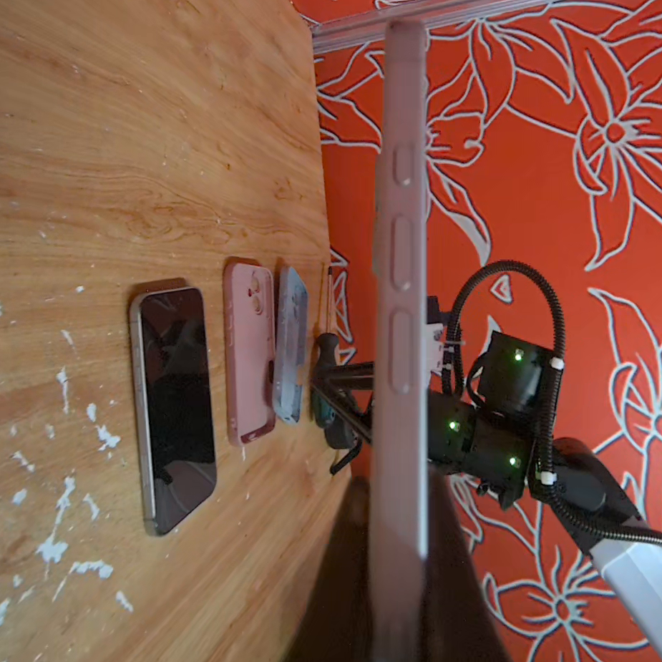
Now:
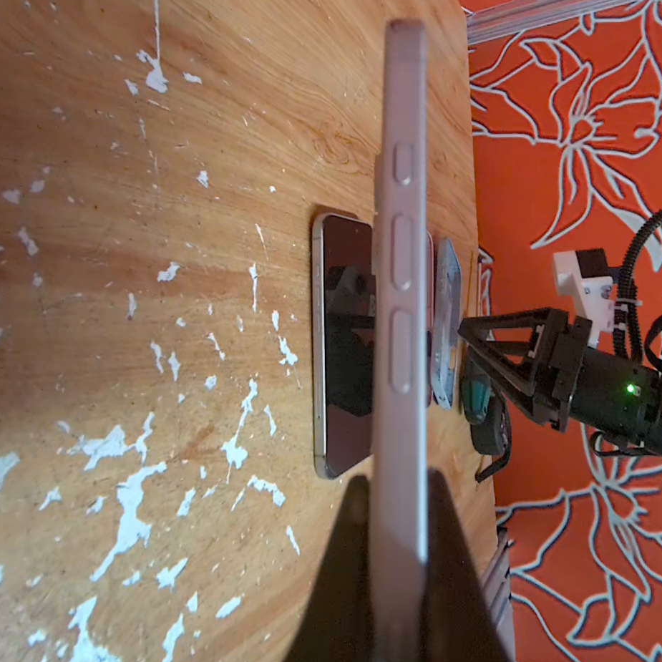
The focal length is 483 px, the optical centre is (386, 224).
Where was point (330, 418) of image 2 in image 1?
[159, 482]
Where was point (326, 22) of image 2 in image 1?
[137, 98]
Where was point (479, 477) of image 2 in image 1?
[333, 470]
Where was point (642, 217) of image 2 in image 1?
[470, 220]
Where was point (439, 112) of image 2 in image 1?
[281, 139]
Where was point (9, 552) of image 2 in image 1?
out of view
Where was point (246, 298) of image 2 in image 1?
[55, 405]
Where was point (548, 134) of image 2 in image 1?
hidden
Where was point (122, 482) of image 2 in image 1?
out of view
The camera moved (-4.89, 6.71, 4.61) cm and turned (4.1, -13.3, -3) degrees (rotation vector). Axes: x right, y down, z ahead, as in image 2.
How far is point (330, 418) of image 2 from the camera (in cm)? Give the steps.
Same point in image 1: (159, 482)
Lens distortion: small, but non-square pixels can throw off triangulation
Depth by eye ~ 28.1 cm
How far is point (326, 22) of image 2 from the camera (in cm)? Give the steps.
Same point in image 1: (137, 98)
Lens distortion: small, but non-square pixels can throw off triangulation
Depth by eye ~ 34.2 cm
